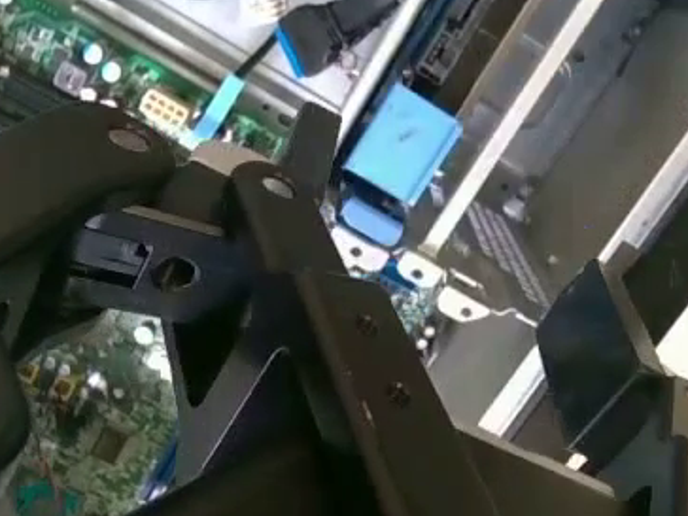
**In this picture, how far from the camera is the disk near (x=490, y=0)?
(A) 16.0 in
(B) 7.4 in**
B

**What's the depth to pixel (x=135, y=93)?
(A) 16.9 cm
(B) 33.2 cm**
B

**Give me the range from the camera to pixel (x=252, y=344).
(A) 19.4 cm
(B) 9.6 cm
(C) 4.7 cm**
B

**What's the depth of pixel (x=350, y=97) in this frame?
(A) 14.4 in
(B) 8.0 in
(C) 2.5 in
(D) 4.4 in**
B

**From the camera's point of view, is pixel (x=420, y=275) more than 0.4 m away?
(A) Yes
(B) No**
B

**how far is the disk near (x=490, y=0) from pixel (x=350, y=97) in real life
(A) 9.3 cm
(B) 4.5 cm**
B

